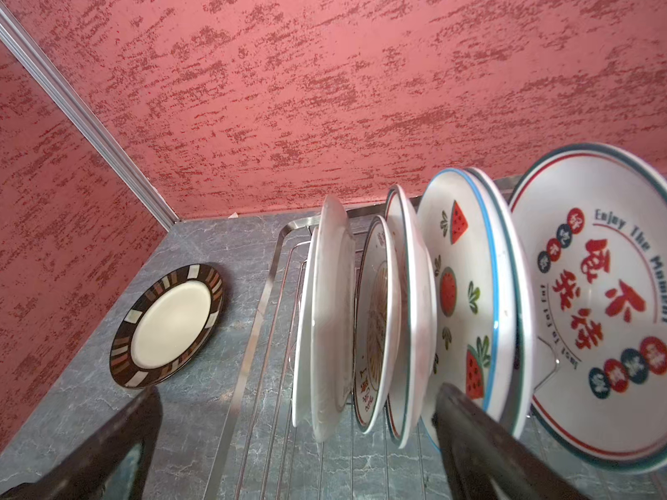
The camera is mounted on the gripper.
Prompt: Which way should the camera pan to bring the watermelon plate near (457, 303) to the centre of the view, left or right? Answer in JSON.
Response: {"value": "right"}

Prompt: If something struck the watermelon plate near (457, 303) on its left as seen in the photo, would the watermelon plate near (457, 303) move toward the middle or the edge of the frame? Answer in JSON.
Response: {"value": "the edge"}

